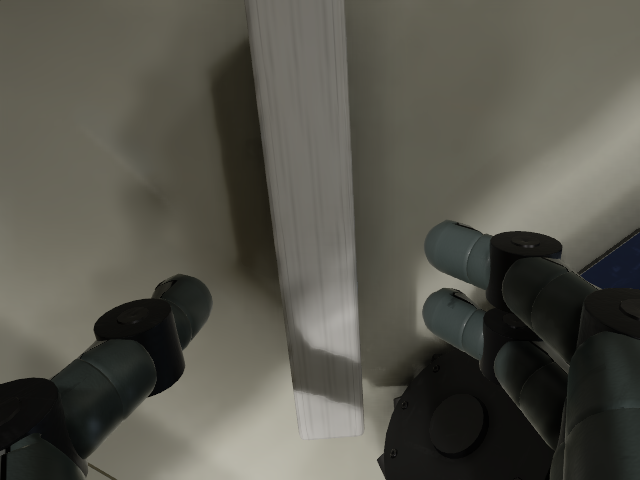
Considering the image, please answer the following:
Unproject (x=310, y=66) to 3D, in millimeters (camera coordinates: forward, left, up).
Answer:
(130, 3, 55)

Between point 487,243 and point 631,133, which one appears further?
point 631,133

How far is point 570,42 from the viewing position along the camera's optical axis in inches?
8.50

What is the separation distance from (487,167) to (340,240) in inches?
5.26

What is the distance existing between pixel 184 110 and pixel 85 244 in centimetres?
10.6

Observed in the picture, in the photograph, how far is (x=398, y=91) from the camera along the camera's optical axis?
0.223 m

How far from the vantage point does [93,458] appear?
319 millimetres

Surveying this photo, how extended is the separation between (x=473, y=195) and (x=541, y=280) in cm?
17.0

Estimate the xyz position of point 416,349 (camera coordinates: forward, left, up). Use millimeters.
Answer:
(287, -68, -77)

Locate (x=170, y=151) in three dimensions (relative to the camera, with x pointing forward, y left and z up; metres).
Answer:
(0.232, 0.085, 0.051)

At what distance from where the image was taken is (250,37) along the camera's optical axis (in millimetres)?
128

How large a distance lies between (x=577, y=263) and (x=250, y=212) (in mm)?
213

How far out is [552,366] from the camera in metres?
0.092

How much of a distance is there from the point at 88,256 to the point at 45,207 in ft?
0.122

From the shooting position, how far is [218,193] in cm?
24.2

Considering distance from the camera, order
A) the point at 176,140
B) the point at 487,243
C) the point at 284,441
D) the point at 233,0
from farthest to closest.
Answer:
the point at 284,441 > the point at 176,140 > the point at 233,0 > the point at 487,243

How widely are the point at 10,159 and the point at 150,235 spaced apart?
8.6 cm

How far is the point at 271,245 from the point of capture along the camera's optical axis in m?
0.255

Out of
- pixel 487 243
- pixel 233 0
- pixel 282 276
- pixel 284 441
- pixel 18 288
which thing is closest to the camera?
pixel 487 243

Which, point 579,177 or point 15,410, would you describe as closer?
point 15,410

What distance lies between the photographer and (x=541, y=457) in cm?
18.7

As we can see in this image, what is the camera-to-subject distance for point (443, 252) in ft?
0.372

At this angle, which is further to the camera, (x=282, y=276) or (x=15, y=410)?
(x=282, y=276)
